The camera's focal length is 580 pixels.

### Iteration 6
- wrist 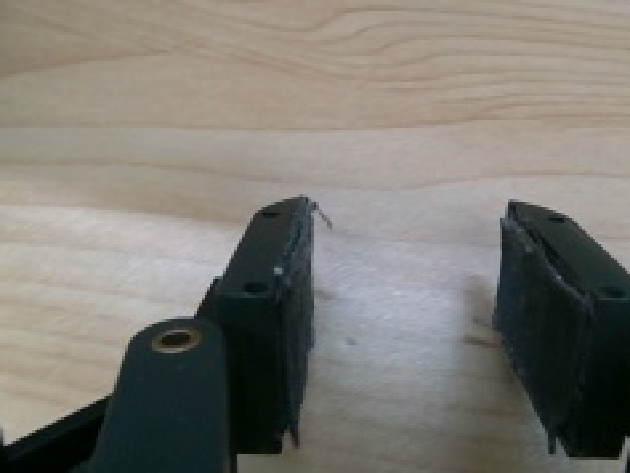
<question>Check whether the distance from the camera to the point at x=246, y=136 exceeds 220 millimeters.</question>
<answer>no</answer>
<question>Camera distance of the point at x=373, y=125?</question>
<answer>Depth: 130 millimeters.</answer>
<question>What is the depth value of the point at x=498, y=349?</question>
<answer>The point at x=498, y=349 sits about 105 millimeters away.</answer>
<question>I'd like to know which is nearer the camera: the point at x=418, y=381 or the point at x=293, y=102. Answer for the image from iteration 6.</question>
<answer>The point at x=418, y=381 is closer to the camera.</answer>
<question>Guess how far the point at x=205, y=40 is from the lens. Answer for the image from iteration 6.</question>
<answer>The depth is 144 millimeters.</answer>

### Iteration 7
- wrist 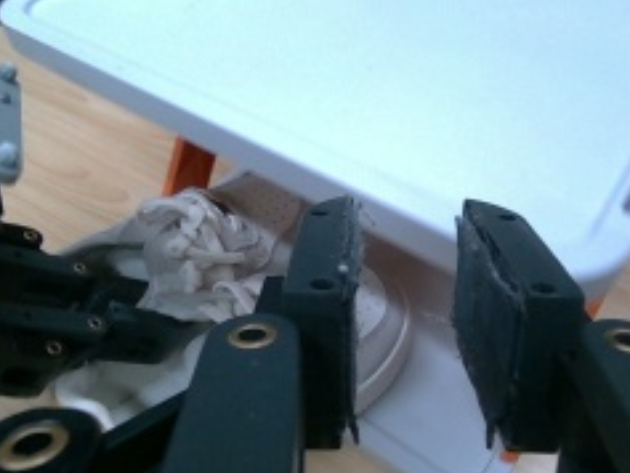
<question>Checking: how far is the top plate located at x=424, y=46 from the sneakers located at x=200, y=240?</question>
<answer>roughly 124 millimeters</answer>
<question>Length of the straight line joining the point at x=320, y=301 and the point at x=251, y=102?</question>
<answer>121 millimeters or so.</answer>
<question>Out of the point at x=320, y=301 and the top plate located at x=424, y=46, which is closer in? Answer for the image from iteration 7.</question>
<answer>The point at x=320, y=301 is in front.</answer>
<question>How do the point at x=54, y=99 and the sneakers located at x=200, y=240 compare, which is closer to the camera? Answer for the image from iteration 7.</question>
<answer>That would be the sneakers located at x=200, y=240.</answer>
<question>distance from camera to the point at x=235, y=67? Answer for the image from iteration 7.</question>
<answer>I'd estimate 195 millimeters.</answer>
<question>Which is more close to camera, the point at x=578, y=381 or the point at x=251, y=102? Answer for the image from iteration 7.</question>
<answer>Closer: the point at x=578, y=381</answer>
